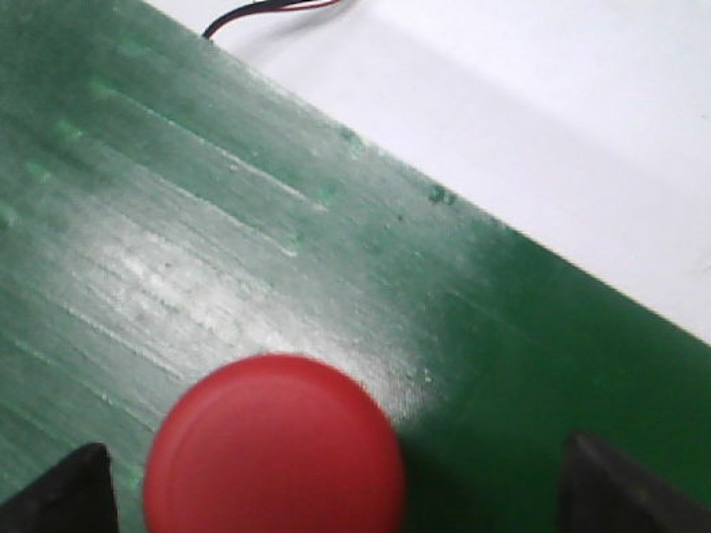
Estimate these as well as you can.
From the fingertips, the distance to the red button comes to 1.7 centimeters.
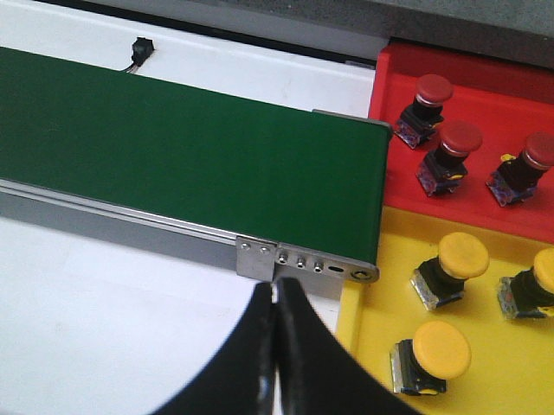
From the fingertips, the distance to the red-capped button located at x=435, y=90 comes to 37.5 centimeters.
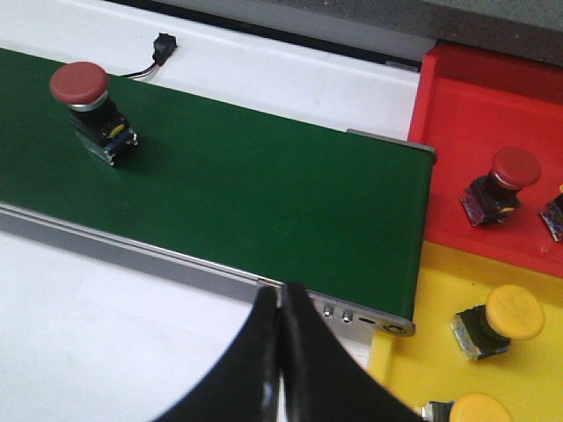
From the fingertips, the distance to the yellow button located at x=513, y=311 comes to 23.3 centimeters.
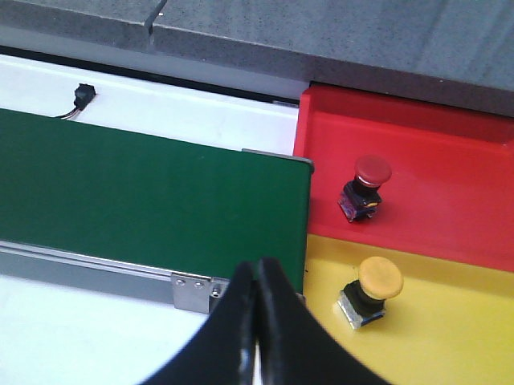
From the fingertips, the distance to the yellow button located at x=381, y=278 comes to 24.7 centimeters.
